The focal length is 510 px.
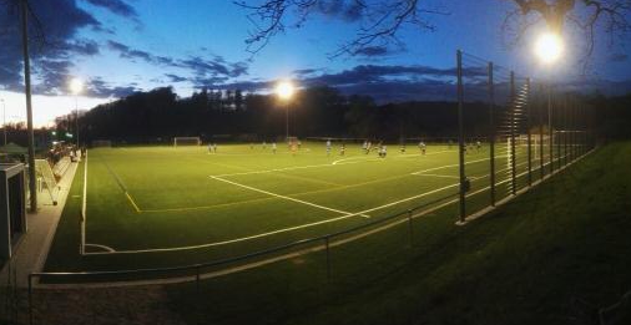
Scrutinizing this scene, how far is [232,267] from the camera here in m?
11.2

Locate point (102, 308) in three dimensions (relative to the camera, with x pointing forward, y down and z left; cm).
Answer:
(847, 245, 357)

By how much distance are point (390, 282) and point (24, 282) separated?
7.11 m

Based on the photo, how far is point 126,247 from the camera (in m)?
13.6

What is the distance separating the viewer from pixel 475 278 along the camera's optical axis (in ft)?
23.7

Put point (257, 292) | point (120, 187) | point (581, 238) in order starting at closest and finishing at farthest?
point (581, 238) → point (257, 292) → point (120, 187)

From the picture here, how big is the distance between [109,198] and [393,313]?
64.0ft

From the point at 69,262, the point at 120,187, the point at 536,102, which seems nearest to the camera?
the point at 69,262

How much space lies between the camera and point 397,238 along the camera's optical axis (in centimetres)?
1306

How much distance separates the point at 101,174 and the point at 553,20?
33136 mm

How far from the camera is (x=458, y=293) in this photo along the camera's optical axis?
22.1 ft

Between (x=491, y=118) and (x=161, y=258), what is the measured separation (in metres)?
9.53

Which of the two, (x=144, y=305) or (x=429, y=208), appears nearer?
(x=144, y=305)

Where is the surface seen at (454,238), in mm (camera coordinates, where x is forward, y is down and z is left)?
(11916, 1763, -3214)

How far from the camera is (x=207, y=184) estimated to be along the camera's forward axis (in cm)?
2740

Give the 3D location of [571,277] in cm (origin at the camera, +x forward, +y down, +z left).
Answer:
(597, 132, -295)

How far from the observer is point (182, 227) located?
635 inches

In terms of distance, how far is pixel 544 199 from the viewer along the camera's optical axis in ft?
48.3

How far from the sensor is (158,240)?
14.2 metres

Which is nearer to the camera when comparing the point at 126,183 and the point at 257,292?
the point at 257,292

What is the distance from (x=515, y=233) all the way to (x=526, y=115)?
368 inches

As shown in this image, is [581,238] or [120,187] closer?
[581,238]

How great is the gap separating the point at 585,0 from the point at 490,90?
5297 millimetres
